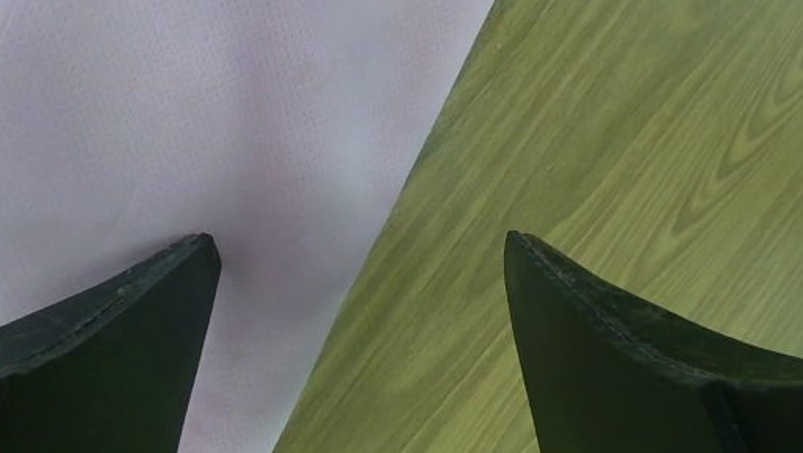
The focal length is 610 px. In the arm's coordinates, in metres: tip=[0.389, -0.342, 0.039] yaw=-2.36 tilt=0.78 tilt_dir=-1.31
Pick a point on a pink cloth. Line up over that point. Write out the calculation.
Pink cloth: at (176, 11)
Spot straight below the gripper: (329, 221)
Offset right in the image ≈ -0.037 m
Offset up in the image ≈ 0.055 m
Image right, in the arm's axes = (cos(yaw), sin(yaw)) = (cos(-2.36), sin(-2.36)) = (-0.710, -0.704)
Image up, in the arm's axes = (-sin(yaw), cos(yaw)) = (0.704, -0.710)
Move = offset right × image right + offset up × image up = -0.037 × (-0.710, -0.704) + 0.055 × (0.704, -0.710) = (0.065, -0.013) m
Goal = tip + move = (0.389, -0.342) + (0.065, -0.013) = (0.454, -0.355) m
Distance to move = √(0.065² + (-0.013)²) = 0.066 m
Lined up already (within 0.02 m)? 0.066 ≥ 0.02, so no
